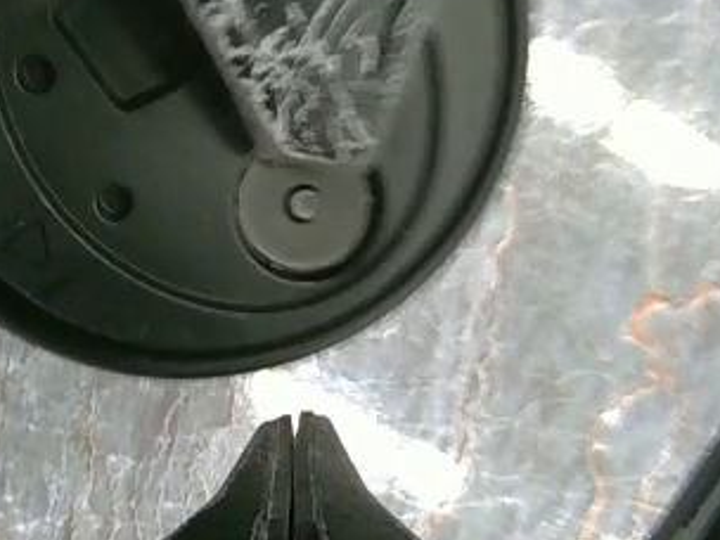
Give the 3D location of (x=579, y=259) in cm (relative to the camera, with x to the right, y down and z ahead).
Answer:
(5.5, -0.2, 23.8)

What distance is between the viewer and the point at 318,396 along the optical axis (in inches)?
9.14

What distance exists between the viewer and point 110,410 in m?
0.223

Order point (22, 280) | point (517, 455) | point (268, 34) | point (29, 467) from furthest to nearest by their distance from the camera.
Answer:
point (517, 455), point (29, 467), point (22, 280), point (268, 34)

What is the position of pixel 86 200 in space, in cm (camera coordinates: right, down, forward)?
(-3.3, -0.8, 11.0)

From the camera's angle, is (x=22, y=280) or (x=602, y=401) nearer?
(x=22, y=280)

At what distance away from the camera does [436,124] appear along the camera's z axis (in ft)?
0.380

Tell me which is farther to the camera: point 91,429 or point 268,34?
point 91,429

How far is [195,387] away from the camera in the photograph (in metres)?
0.226

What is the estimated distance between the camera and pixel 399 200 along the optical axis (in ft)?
0.384

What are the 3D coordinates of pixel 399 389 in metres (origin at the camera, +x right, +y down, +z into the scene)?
(0.010, 0.031, 0.236)

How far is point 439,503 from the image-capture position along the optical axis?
24.5cm

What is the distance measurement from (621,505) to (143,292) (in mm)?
183

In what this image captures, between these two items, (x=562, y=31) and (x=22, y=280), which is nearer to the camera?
(x=22, y=280)

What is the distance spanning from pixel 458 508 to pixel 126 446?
0.089m

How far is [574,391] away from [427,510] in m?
0.050

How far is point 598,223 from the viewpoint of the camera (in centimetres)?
23.7

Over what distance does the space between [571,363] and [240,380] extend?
0.086 m

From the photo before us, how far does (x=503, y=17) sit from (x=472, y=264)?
119 mm

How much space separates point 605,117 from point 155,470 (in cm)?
14.1

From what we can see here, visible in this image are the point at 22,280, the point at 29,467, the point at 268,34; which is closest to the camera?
the point at 268,34

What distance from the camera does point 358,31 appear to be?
0.313ft

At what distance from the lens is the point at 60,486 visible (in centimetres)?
22.4
